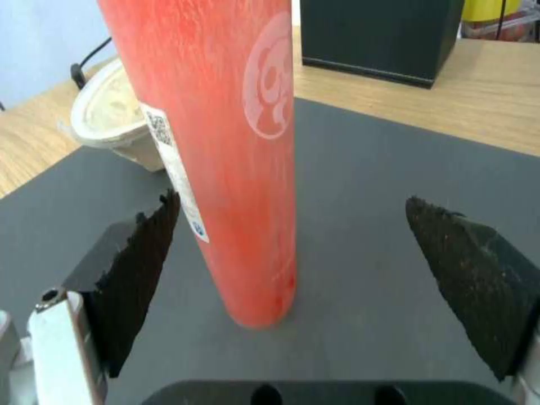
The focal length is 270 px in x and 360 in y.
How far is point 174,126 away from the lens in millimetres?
99

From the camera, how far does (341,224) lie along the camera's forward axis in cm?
23.2

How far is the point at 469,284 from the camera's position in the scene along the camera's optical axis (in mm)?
86

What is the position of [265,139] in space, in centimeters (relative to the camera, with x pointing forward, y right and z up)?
(11.0, -0.2, 1.9)

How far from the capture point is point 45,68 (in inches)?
33.38

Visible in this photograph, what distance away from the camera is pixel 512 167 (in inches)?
9.55

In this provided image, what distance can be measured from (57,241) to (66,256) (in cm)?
2.6

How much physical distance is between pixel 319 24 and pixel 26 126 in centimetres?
49.9

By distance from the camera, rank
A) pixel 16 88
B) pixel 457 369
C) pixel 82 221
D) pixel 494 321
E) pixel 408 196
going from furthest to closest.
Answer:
pixel 16 88 → pixel 82 221 → pixel 408 196 → pixel 457 369 → pixel 494 321

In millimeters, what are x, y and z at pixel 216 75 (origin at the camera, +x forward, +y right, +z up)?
(88, -17, 31)

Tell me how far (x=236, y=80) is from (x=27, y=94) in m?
1.053

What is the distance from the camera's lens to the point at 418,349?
164 millimetres

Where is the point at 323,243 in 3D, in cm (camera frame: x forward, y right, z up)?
(22.2, 4.3, -2.6)

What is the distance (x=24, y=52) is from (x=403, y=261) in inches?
42.51

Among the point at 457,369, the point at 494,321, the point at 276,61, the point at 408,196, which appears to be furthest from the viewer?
the point at 408,196

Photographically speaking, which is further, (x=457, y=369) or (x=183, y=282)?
(x=183, y=282)

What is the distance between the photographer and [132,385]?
0.175 meters

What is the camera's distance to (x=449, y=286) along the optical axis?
9.6 cm

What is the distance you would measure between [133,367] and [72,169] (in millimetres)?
254

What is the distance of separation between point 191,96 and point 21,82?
1037mm

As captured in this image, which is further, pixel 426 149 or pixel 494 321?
pixel 426 149

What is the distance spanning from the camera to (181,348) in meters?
0.185

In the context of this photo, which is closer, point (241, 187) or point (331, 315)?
point (241, 187)
